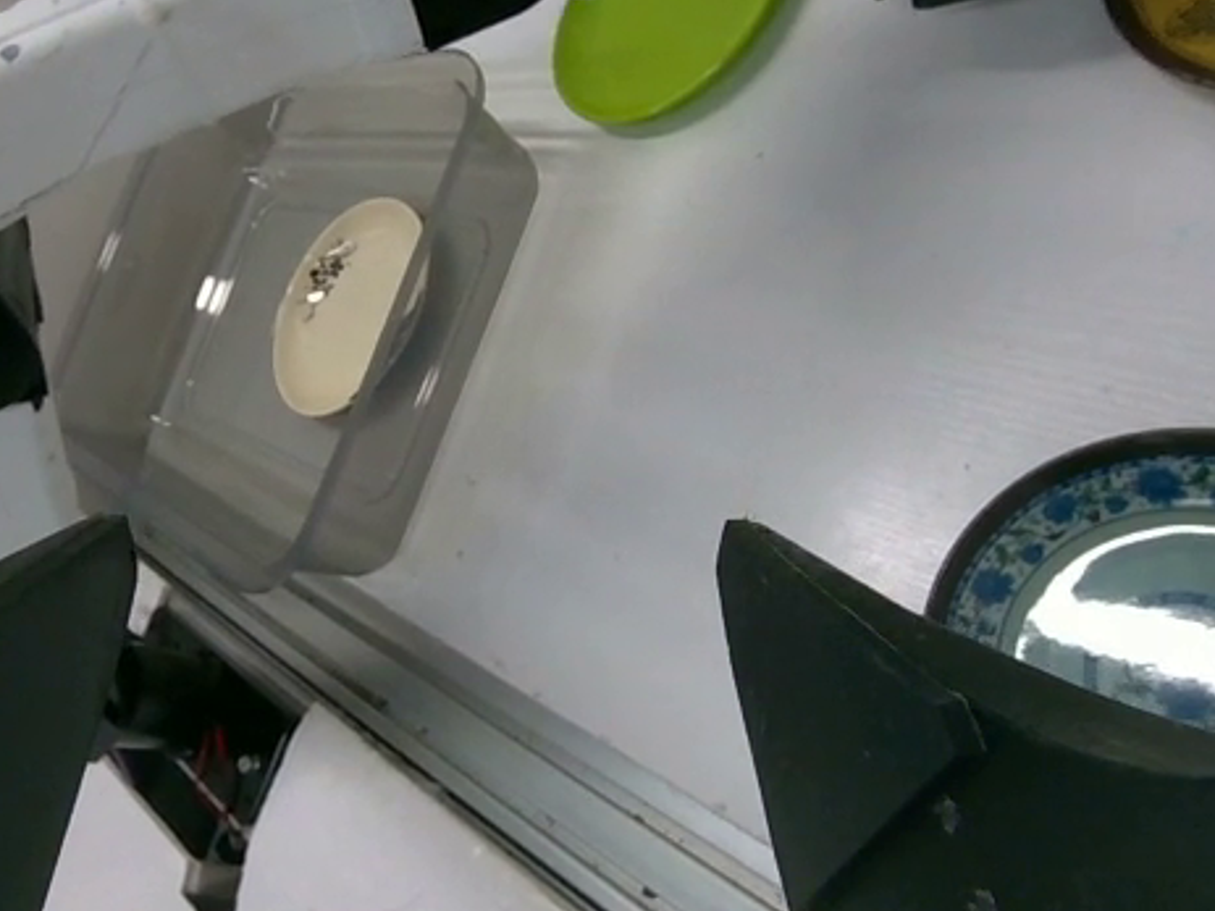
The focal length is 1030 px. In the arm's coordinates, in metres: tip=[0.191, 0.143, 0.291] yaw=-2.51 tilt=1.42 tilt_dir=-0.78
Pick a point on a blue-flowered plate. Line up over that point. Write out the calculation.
Blue-flowered plate: at (1116, 571)
Spot straight below the gripper: (1070, 756)
Error right in the image ≈ 0.028 m
Error up in the image ≈ 0.054 m
Image right, in the arm's axes = (cos(yaw), sin(yaw)) = (cos(-2.51), sin(-2.51)) = (-0.807, -0.590)
Image up, in the arm's axes = (-sin(yaw), cos(yaw)) = (0.590, -0.807)
Move = error right * image right + error up * image up = 0.028 * (-0.807, -0.590) + 0.054 * (0.590, -0.807) = (0.009, -0.060) m
New position = tip + move = (0.191, 0.143) + (0.009, -0.060) = (0.200, 0.083) m
Distance to move = sqrt(0.009^2 + (-0.060)^2) = 0.061 m
Already lined up (within 0.02 m)? 0.061 >= 0.02, so no
